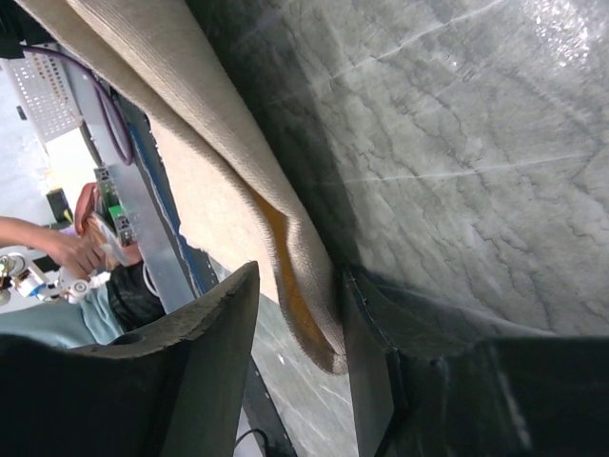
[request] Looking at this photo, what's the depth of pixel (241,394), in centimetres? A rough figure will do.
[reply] Depth: 12 cm.
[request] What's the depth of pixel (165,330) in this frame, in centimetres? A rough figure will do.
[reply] 8 cm from the camera.
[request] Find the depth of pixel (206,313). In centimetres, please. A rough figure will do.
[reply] Approximately 9 cm.
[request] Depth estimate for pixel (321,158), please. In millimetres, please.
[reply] About 140 mm from the camera.
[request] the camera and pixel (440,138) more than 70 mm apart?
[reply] yes
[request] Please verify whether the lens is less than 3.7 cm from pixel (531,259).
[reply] no
